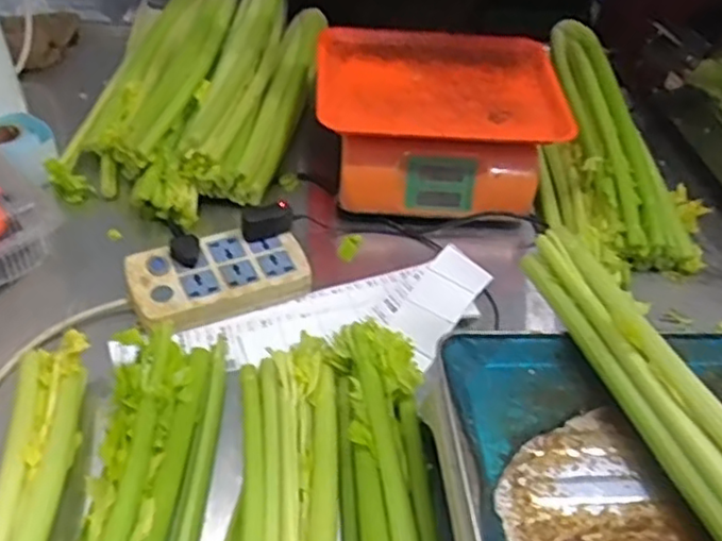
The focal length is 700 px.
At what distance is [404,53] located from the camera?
90.9 cm

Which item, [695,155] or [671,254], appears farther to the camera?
[695,155]

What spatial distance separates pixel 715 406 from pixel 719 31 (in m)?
0.609

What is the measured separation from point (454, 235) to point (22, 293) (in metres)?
0.489

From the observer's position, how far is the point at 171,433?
58.4 centimetres

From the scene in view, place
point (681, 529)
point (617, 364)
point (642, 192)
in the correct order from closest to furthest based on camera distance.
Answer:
point (681, 529)
point (617, 364)
point (642, 192)

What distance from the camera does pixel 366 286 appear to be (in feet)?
2.541

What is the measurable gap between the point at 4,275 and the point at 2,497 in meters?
0.272

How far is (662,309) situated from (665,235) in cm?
8.7

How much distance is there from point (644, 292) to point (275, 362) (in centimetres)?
44.0

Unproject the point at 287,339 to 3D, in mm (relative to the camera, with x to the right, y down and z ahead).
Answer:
(-74, 70, 700)

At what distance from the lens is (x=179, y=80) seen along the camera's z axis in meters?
0.885

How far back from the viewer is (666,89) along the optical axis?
1.046 metres

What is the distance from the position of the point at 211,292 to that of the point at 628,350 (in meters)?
0.392

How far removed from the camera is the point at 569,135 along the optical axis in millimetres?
799

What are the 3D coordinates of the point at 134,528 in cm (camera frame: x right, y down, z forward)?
(-16.9, 19.3, 51.5)

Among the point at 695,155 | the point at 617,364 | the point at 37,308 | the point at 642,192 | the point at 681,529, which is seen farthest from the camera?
the point at 695,155

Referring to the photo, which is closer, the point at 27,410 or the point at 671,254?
the point at 27,410

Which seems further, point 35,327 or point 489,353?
point 35,327

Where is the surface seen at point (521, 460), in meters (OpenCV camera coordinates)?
(0.119, 0.141, 0.518)

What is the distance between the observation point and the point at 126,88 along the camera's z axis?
884 millimetres

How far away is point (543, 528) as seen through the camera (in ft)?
1.574

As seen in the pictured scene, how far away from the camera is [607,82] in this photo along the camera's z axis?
0.952 m
